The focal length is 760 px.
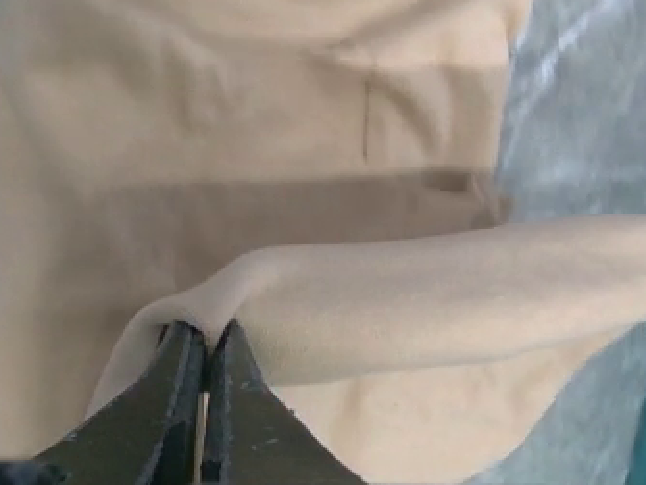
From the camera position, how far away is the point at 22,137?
0.733ft

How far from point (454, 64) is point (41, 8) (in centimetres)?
17.6

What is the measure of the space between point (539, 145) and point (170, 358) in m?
0.323

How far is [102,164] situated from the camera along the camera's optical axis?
23.8cm

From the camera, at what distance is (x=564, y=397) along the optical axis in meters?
0.488

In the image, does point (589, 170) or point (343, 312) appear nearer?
point (343, 312)

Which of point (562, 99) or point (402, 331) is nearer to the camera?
point (402, 331)

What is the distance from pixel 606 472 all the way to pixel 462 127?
33.8 cm

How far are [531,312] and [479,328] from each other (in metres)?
0.019

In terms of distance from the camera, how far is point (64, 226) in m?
0.234

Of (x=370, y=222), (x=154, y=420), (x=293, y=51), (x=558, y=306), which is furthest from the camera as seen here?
(x=370, y=222)

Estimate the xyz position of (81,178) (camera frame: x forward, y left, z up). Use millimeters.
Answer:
(234, 77, 21)

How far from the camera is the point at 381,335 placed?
181 millimetres

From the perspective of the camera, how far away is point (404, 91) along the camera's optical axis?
0.313 m

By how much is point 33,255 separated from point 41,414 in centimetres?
5.9

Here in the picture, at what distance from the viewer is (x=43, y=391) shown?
0.249 meters

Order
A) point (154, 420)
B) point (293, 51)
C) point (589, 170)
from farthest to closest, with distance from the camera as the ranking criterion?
point (589, 170) > point (293, 51) > point (154, 420)

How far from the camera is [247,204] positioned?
0.281 m

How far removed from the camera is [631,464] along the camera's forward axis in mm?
580

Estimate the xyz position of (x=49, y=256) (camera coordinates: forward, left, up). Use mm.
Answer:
(235, 88, -5)

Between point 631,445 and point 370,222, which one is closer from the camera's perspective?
point 370,222

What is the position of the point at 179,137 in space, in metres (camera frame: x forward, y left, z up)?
(0.257, 0.050, 0.036)

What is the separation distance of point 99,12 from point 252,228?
0.318 feet
